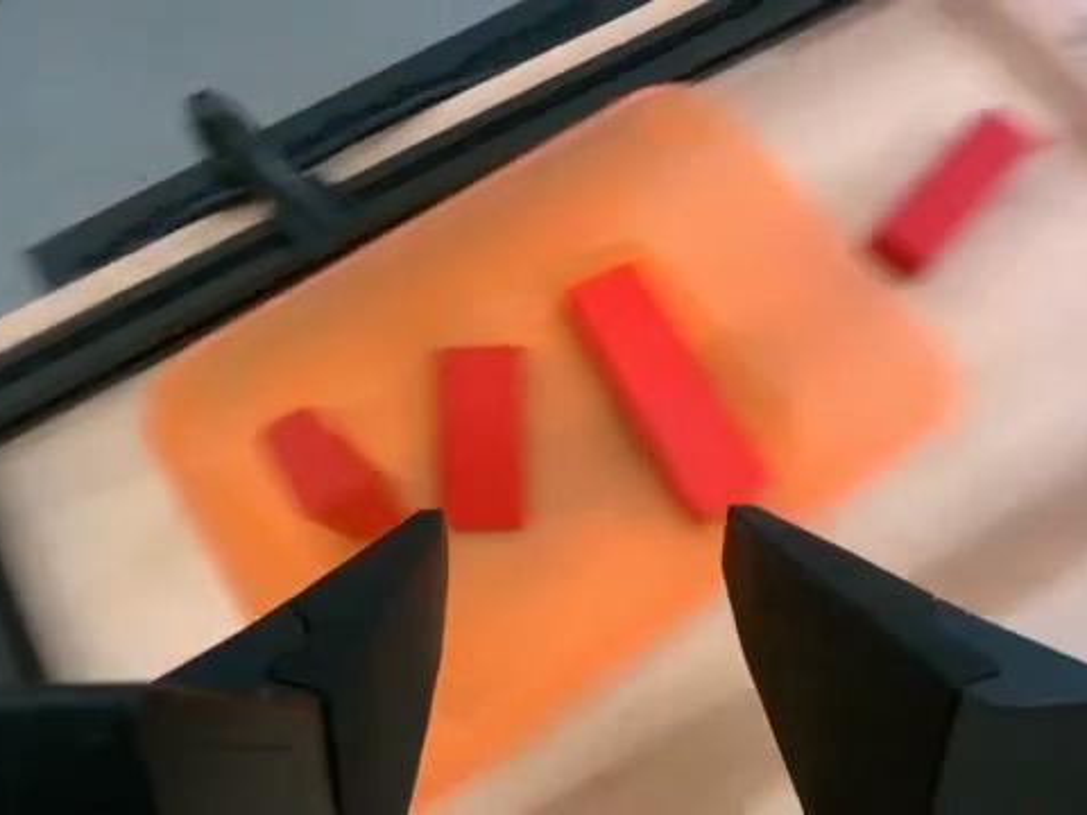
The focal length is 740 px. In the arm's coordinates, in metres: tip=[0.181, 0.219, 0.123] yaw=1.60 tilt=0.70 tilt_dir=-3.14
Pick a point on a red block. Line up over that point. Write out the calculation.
Red block: pixel (678, 415)
Going straight down, the gripper lands at: (541, 620)
Gap right in the image ≈ 0.045 m
Gap up in the image ≈ 0.064 m
Image right, in the arm's axes = (cos(yaw), sin(yaw)) = (cos(1.60), sin(1.60)) = (-0.029, 1.000)
Image up, in the arm's axes = (-sin(yaw), cos(yaw)) = (-1.000, -0.029)
Move = gap right · image right + gap up · image up = 0.045 · (-0.029, 1.000) + 0.064 · (-1.000, -0.029) = (-0.065, 0.043) m
New position = tip + move = (0.181, 0.219) + (-0.065, 0.043) = (0.116, 0.262) m
Distance to move = √((-0.065)² + 0.043²) = 0.078 m
Lined up already (within 0.02 m)? 0.078 ≥ 0.02, so no
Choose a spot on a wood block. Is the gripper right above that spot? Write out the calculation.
Wood block: pixel (345, 494)
Going straight down, the gripper lands at: (541, 620)
Gap right in the image ≈ -0.050 m
Gap up in the image ≈ 0.023 m
Image right, in the arm's axes = (cos(yaw), sin(yaw)) = (cos(1.60), sin(1.60)) = (-0.029, 1.000)
Image up, in the arm's axes = (-sin(yaw), cos(yaw)) = (-1.000, -0.029)
Move = gap right · image right + gap up · image up = -0.050 · (-0.029, 1.000) + 0.023 · (-1.000, -0.029) = (-0.022, -0.051) m
New position = tip + move = (0.181, 0.219) + (-0.022, -0.051) = (0.159, 0.168) m
Distance to move = √((-0.022)² + (-0.051)²) = 0.056 m
Lined up (within 0.02 m)? 0.056 ≥ 0.02, so no
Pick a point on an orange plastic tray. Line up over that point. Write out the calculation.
Orange plastic tray: pixel (653, 189)
Going straight down, the gripper lands at: (541, 620)
Gap right in the image ≈ 0.039 m
Gap up in the image ≈ 0.141 m
Image right, in the arm's axes = (cos(yaw), sin(yaw)) = (cos(1.60), sin(1.60)) = (-0.029, 1.000)
Image up, in the arm's axes = (-sin(yaw), cos(yaw)) = (-1.000, -0.029)
Move = gap right · image right + gap up · image up = 0.039 · (-0.029, 1.000) + 0.141 · (-1.000, -0.029) = (-0.142, 0.035) m
New position = tip + move = (0.181, 0.219) + (-0.142, 0.035) = (0.039, 0.254) m
Distance to move = √((-0.142)² + 0.035²) = 0.146 m
Lined up already (within 0.02 m)? 0.146 ≥ 0.02, so no
